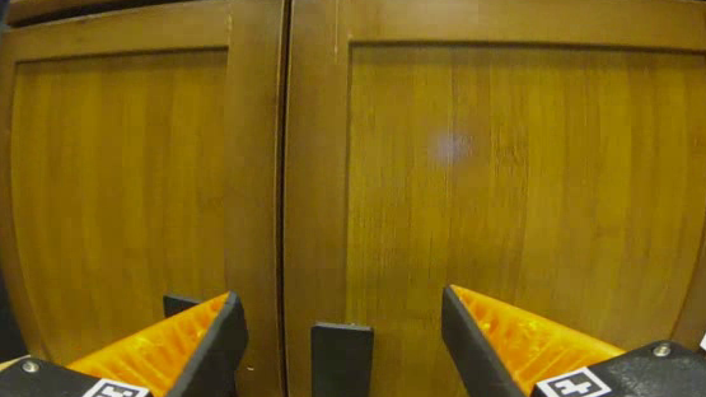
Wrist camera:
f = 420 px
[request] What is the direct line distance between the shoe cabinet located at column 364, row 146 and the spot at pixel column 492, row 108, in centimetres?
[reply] Going straight from the shoe cabinet located at column 364, row 146 to the spot at pixel column 492, row 108 covers 7 cm.
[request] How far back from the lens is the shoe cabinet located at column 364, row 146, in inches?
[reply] From the viewpoint of this photo, the shoe cabinet located at column 364, row 146 is 8 in away.
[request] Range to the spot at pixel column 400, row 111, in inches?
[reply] The spot at pixel column 400, row 111 is at a depth of 8 in.
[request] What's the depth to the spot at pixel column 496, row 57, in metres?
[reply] The camera is separated from the spot at pixel column 496, row 57 by 0.19 m.
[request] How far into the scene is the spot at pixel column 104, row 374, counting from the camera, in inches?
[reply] Looking through the camera, the spot at pixel column 104, row 374 is about 4 in away.
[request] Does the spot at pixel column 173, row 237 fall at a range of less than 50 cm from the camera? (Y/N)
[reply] Y
